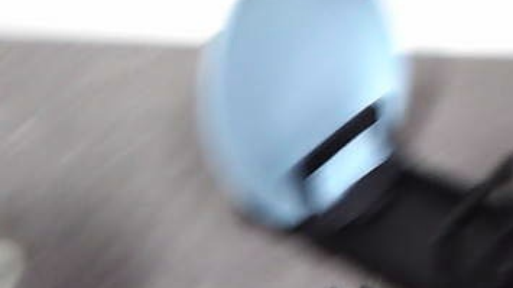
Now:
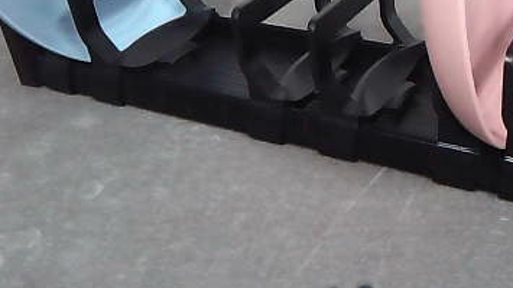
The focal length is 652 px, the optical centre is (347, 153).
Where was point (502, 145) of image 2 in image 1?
out of view
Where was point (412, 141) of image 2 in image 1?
out of view
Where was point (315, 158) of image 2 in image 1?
out of view
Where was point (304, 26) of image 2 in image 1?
[485, 172]
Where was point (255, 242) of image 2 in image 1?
out of view
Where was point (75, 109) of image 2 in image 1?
[290, 259]
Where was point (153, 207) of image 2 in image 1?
out of view
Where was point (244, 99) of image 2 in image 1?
out of view
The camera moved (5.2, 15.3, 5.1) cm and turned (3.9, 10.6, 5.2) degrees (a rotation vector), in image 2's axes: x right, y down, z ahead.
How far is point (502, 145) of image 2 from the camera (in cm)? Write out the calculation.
Same point in image 1: out of view, so can't triangulate
Depth by eye ≈ 31.8 cm
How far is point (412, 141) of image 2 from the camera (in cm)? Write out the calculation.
Same point in image 1: out of view, so can't triangulate
Depth by eye ≈ 34.6 cm
